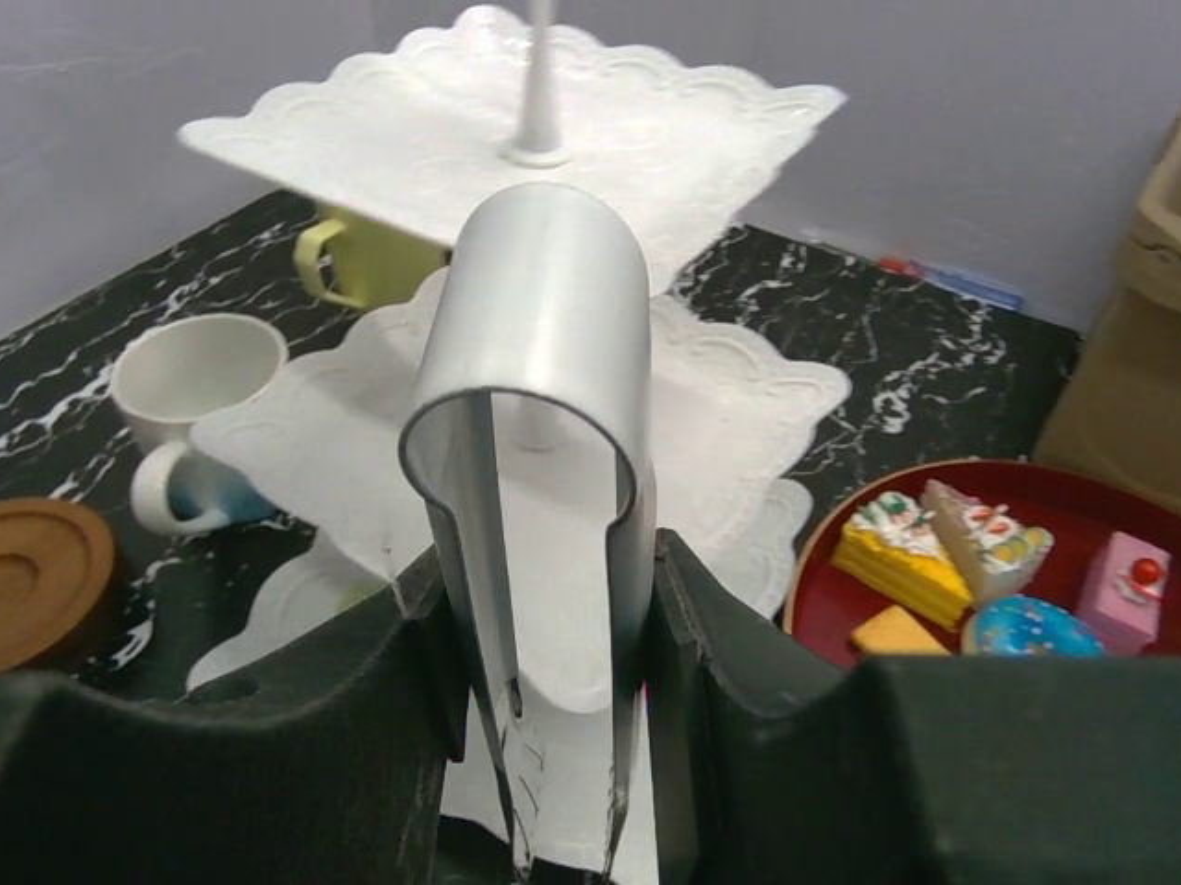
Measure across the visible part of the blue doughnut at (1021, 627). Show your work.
Actual span ≈ 5.9 cm
Edges: (966, 625), (1084, 625)
Span in pixels = 1084 − 966 = 118 px
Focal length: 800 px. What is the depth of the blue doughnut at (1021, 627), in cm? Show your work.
Depth = focal length × actual span ÷ span in pixels = 800 × 5.9 ÷ 118 = 40.0 cm
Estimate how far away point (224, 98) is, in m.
0.702
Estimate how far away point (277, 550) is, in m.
0.444
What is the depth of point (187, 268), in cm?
63.0
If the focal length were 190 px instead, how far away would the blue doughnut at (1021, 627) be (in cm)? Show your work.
Depth = focal length × actual span ÷ span in pixels = 190 × 5.9 ÷ 118 = 9.5 cm
